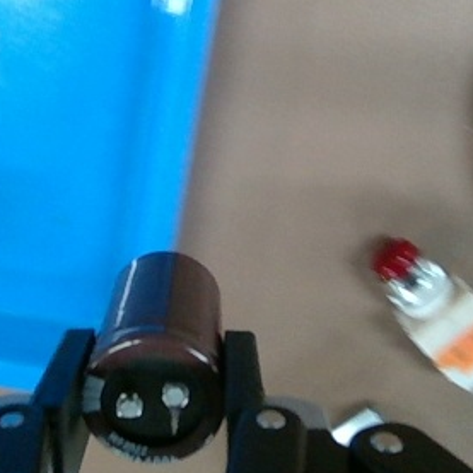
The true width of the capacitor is 2.7 cm.
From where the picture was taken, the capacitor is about 13.2 cm away.
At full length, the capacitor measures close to 5.0 cm.
